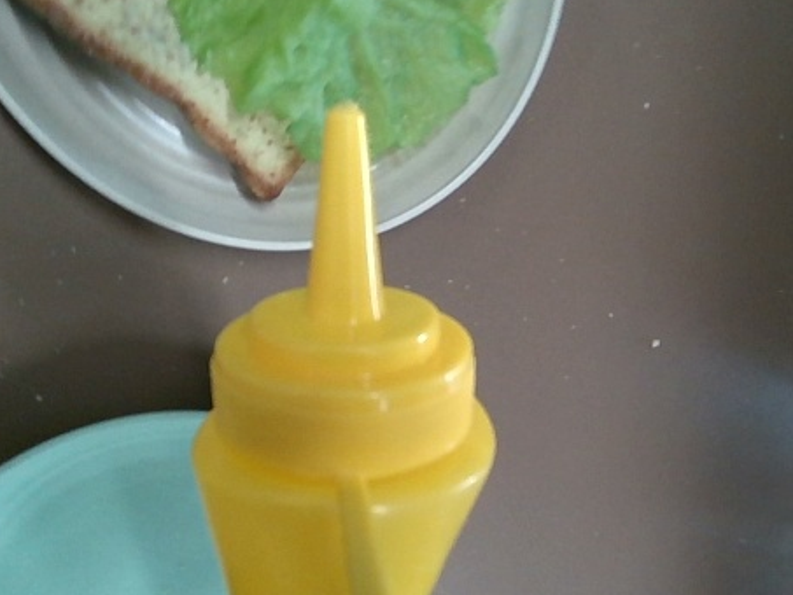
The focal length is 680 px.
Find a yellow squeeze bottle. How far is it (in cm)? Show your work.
Location: (343, 447)
Opposite edges: (211, 414), (489, 468)
Apparent size = sqrt((489 - 211)^2 + (468 - 414)^2) = 283 px
Actual size ≈ 4.2 cm
Distance from the camera = focal length * actual size / apparent size = 680 * 4.2 / 283 = 10.1 cm
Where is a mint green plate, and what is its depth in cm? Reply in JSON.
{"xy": [83, 534], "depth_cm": 26.4}
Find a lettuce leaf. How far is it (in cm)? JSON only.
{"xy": [312, 18], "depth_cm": 20.1}
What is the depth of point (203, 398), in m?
0.274
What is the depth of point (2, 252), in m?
0.230
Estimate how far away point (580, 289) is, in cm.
32.7
